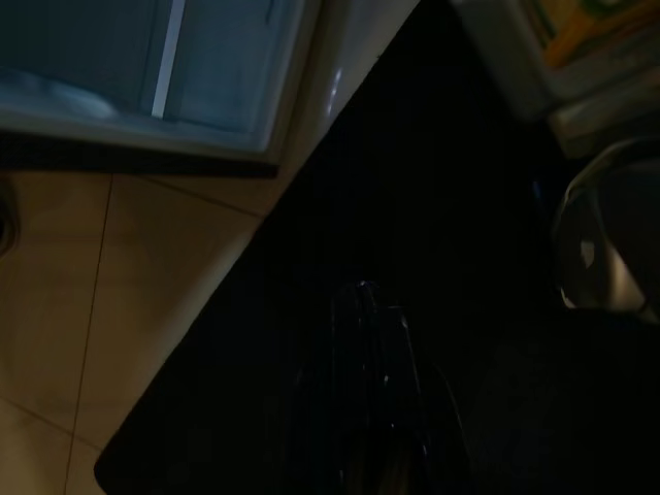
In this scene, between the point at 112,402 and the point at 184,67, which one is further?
the point at 112,402

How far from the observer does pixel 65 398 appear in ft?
2.705

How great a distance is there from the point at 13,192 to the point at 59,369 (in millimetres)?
366

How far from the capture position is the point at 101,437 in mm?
822

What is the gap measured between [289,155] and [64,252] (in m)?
0.521

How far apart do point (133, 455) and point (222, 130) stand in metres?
0.727

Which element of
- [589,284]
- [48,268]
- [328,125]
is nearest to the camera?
[589,284]

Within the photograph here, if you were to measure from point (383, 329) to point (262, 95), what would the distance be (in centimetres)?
45.5

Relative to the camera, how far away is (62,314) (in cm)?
79.6

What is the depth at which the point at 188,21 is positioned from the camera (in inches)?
13.57

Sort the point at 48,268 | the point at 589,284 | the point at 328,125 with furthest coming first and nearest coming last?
the point at 48,268, the point at 328,125, the point at 589,284

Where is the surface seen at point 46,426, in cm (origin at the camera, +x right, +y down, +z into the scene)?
(-60.6, 37.1, 84.6)

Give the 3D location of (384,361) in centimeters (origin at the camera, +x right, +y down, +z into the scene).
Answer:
(0.9, 1.9, 7.1)

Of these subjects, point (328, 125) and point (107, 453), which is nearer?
point (328, 125)

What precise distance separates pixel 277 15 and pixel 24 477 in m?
1.081

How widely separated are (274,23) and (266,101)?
0.084m

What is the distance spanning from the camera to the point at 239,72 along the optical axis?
435 mm

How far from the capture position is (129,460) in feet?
2.710

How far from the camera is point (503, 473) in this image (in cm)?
60.1

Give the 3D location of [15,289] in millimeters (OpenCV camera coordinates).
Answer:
(-649, 79, 816)

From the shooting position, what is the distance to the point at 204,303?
0.708 metres

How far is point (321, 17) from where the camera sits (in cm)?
52.5
